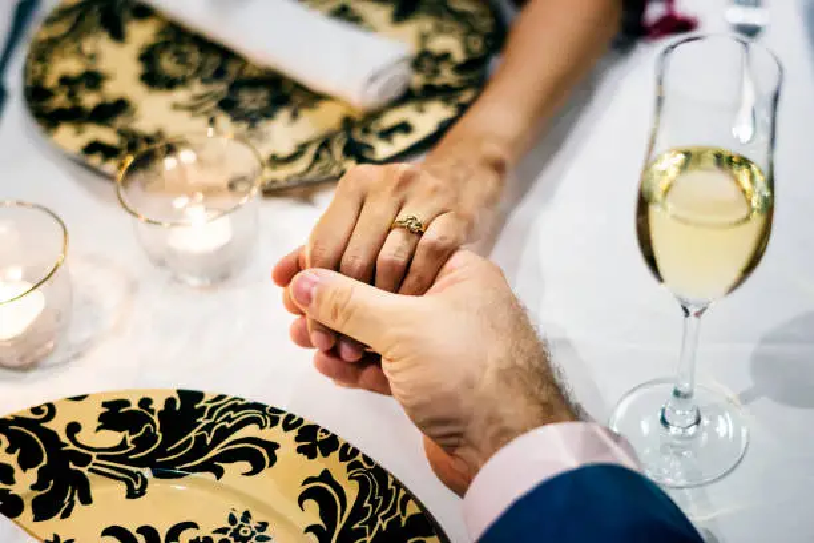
- In terms of depth, which comes first from the camera: the champagne flute at (702, 240) or the glass votive holder at (194, 205)?
- the champagne flute
- Work out how far the glass votive holder at (194, 205) is from the champagne flute at (702, 240). Use millimeters. A rough figure will do.
- 279 mm
- Planning a pinch grasp: is the glass votive holder at (194, 205) narrower than the 30 mm finger gap? Write 1 for yes and 0 for no.
- 0
- Give your best guess for how wide the champagne flute at (702, 240) is. Use millimeters. A rough figure will do.
- 56 mm
- Am I right that the lit candle at (200, 232) is wider than 20 mm? Write 1 for yes and 0 for no.
- 1
